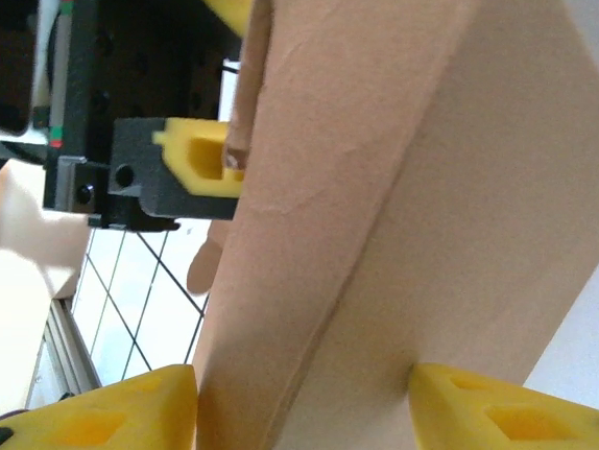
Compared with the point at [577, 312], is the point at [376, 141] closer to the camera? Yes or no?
Yes
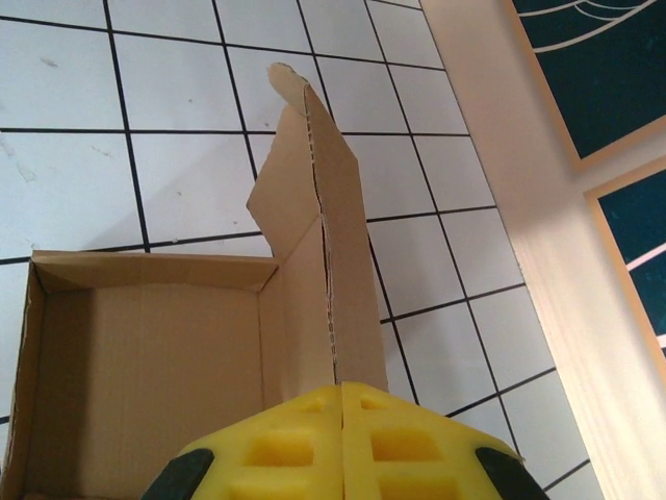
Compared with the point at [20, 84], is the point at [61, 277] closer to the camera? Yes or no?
Yes
